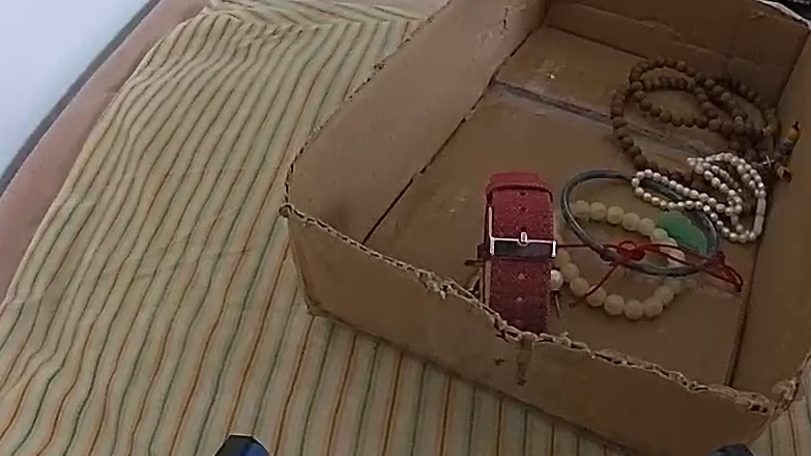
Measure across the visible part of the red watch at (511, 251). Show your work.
Actual size ≈ 2.2 cm
Edges: (480, 250), (554, 254)
Apparent size = √((554 − 480)² + (254 − 250)²) = 74 px
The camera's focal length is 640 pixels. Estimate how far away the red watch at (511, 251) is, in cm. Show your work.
Depth = focal length × actual size / apparent size = 640 × 2.2 / 74 = 19.0 cm
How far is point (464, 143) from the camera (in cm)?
30.0
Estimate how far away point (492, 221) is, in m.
0.192
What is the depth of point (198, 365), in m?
0.223
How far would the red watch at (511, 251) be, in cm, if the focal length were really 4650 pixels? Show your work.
Depth = focal length × actual size / apparent size = 4650 × 2.2 / 74 = 138.2 cm
